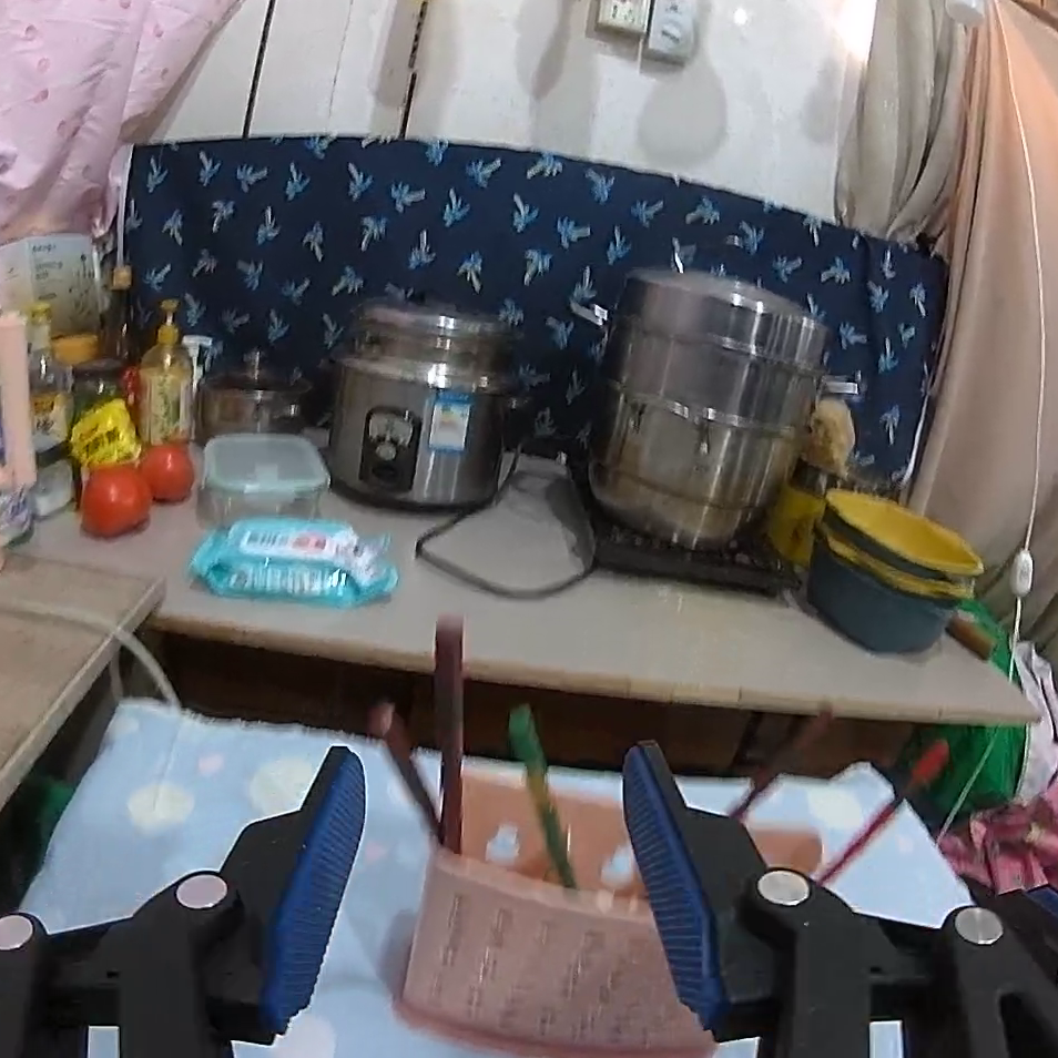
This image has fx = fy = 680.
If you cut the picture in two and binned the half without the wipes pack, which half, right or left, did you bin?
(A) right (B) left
A
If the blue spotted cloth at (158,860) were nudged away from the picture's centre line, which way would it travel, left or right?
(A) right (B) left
B
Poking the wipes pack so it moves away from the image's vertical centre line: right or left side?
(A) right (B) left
A
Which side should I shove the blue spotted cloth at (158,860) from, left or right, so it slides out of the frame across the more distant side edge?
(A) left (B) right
A
